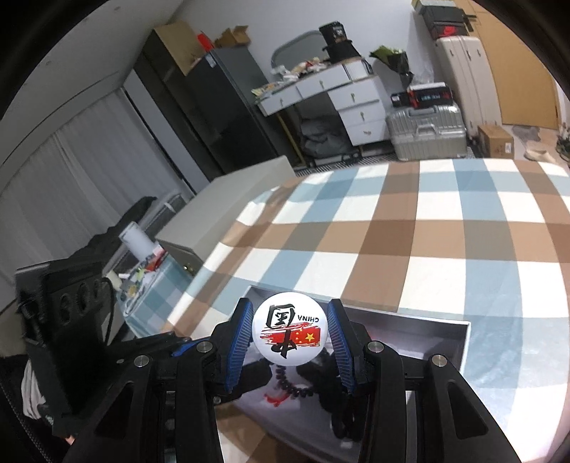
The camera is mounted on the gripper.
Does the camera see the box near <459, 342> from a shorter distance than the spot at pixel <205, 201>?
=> Yes
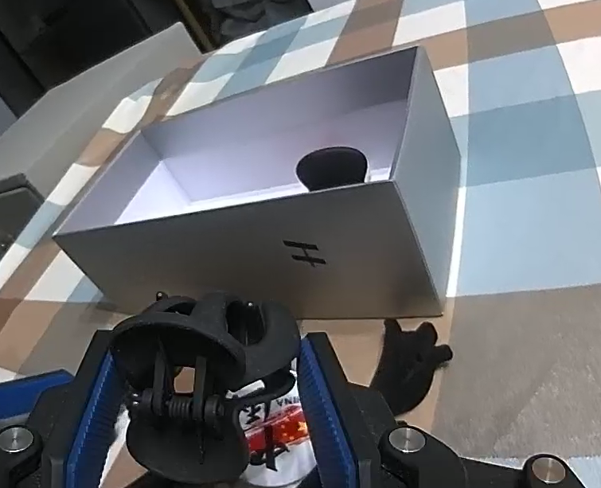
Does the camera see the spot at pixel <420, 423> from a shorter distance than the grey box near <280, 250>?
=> Yes
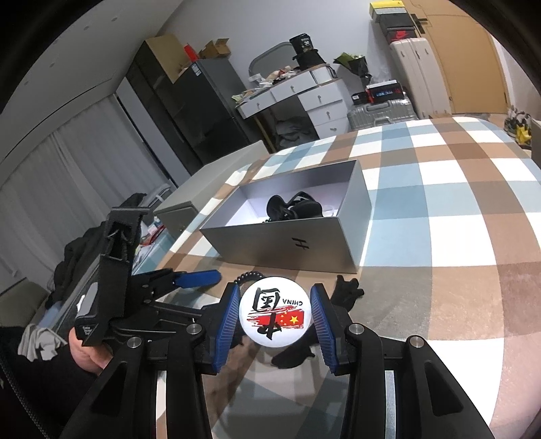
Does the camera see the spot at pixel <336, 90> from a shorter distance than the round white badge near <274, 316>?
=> No
